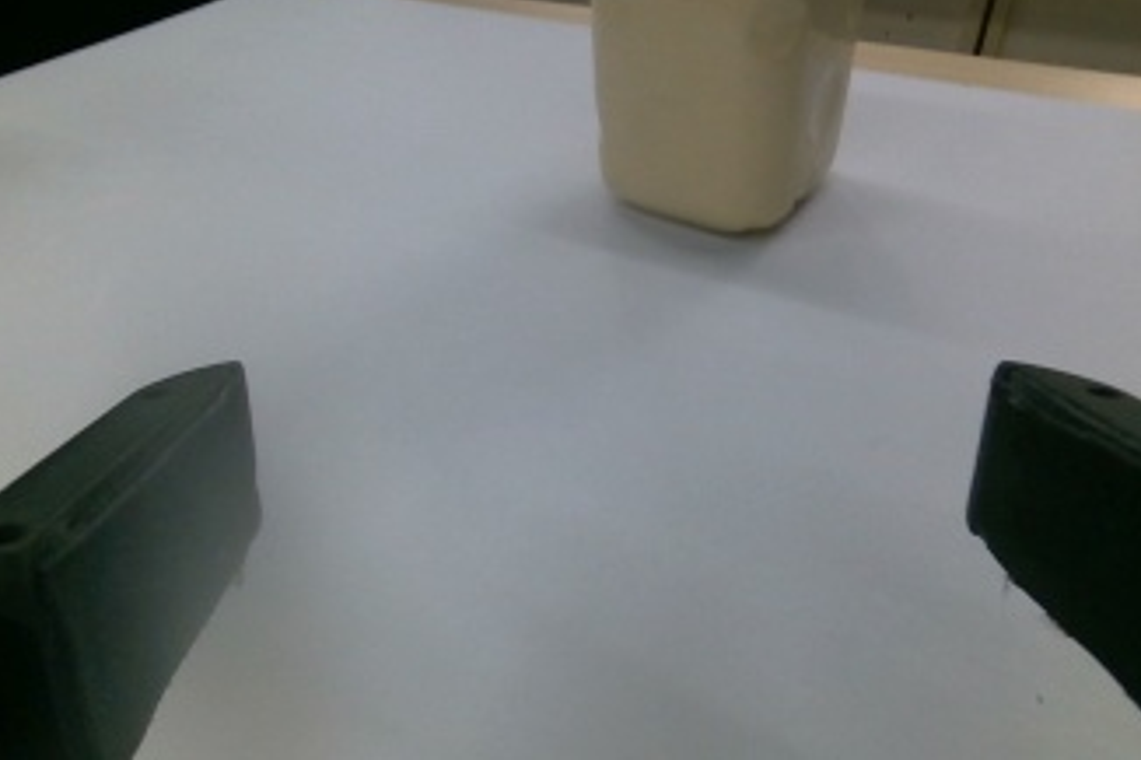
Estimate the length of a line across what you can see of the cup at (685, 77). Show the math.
Real size ≈ 9.5 cm
Edge pixels: (596, 77), (848, 77)
Size in pixels = 848 - 596 = 252 px
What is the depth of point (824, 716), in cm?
15.9
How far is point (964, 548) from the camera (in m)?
0.187
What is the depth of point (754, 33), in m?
0.244
